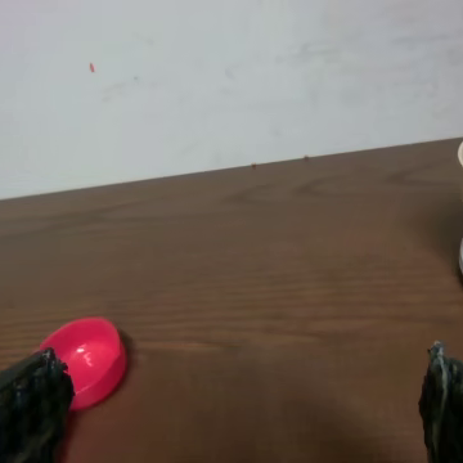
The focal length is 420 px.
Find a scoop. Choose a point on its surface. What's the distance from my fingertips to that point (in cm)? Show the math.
Where the fingertips would meet: pixel (245, 380), depth ~ 9.5 cm
Scoop: pixel (86, 345), depth ~ 30.8 cm
Forward = object depth - fingertip depth = 30.8 - 9.5 = 21.3 cm
Right of the fingertips ~ -11.9 cm
Down from the fingertips ~ 5.0 cm
Total distance = sqrt(forward**2 + right**2 + down**2) = sqrt(21.3**2 + (-11.9)**2 + 5.0**2) = 24.9 cm
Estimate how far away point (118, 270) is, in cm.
42.8
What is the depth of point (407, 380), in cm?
27.4
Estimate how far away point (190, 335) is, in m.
0.336
